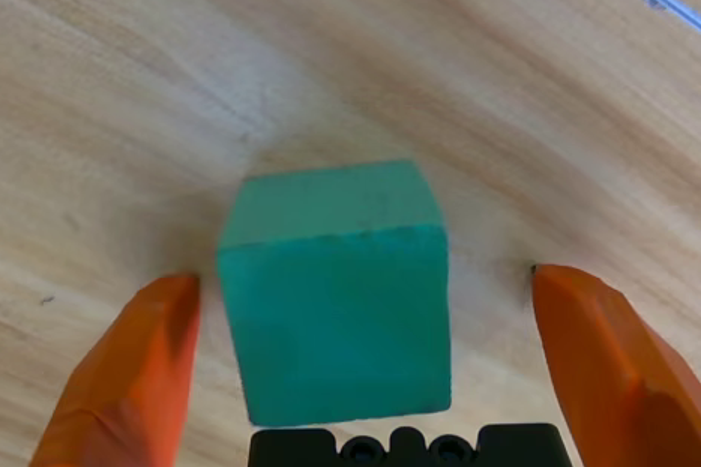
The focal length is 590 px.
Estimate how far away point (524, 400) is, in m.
0.165
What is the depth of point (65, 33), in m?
0.123
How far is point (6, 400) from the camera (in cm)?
16.4
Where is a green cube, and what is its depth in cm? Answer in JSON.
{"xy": [335, 290], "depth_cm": 10.4}
